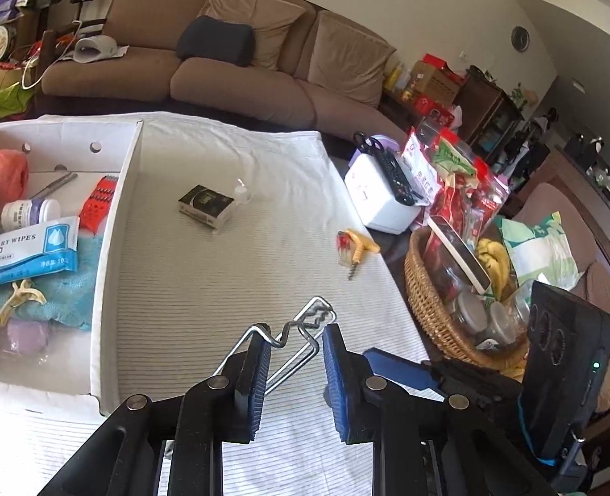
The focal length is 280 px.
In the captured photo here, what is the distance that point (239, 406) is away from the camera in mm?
74

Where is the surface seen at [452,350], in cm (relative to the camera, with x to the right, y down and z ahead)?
(24.5, 16.6, 38.4)

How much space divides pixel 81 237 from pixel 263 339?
0.940ft

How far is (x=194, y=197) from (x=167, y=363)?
0.242m

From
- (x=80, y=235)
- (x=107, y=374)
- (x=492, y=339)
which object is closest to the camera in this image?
(x=107, y=374)

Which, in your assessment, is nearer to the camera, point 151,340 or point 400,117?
point 151,340

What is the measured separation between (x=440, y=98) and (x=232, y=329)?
7.702ft

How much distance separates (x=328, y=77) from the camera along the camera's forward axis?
139.3 cm

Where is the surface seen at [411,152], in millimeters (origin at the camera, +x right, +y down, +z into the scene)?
(258, -232, 607)

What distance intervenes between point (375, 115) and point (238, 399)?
5.287 feet

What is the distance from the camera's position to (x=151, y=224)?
35.2 cm

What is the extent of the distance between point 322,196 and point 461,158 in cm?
35.8

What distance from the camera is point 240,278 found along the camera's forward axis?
14.20 inches

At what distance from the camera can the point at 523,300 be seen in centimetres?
42.5

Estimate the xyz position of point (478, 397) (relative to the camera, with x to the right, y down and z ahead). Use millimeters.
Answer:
(118, 99, 139)

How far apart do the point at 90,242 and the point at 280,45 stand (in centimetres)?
148.9

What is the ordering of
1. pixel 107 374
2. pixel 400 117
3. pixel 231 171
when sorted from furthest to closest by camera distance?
1. pixel 400 117
2. pixel 231 171
3. pixel 107 374

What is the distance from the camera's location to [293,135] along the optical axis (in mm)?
692

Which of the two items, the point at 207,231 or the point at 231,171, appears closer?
the point at 207,231

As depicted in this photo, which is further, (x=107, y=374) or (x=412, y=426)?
(x=107, y=374)

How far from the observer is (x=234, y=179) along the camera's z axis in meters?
0.499

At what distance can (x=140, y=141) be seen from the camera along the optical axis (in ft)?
1.158

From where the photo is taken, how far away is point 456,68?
181.6 cm
